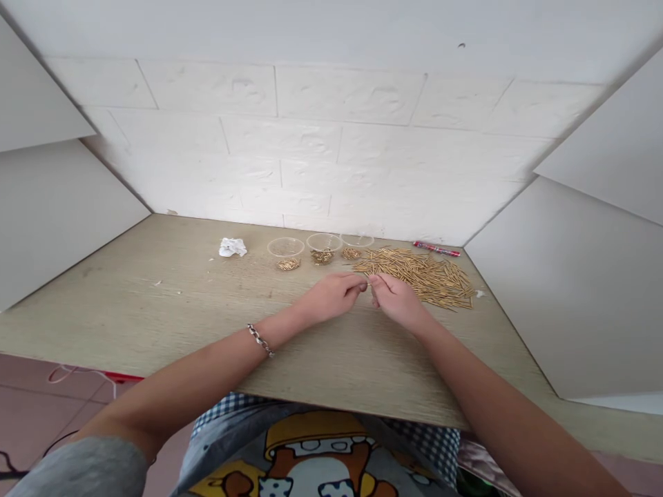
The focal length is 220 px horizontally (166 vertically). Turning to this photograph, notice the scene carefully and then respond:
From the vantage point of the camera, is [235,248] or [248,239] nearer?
[235,248]

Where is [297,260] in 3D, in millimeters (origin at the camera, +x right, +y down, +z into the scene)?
(-70, 32, 437)

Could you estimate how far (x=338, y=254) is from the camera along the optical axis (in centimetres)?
46.3

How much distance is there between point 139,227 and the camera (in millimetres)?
501

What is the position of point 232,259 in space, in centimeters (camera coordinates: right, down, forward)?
(-20.1, 3.0, 42.7)

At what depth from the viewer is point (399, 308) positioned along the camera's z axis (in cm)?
28.8

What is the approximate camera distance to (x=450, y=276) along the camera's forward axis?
456mm

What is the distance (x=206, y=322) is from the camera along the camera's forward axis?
12.31 inches

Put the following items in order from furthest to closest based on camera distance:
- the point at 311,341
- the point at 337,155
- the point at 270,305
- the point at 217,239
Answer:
the point at 217,239, the point at 337,155, the point at 270,305, the point at 311,341

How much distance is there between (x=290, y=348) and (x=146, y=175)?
55.5cm

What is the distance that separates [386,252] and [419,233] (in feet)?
0.337

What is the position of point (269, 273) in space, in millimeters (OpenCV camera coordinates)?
(-120, 62, 408)

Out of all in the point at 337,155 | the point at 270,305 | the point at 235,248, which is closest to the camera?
the point at 270,305

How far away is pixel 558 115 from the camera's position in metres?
0.319

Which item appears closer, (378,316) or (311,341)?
(311,341)

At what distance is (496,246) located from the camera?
0.468 meters

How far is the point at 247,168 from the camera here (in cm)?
42.0

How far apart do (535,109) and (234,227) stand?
0.580 metres

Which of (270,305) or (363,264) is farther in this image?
(363,264)

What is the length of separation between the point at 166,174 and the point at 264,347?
0.500 m

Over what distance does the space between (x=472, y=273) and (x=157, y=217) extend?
0.765 m

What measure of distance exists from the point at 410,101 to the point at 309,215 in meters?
0.303

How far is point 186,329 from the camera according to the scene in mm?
300
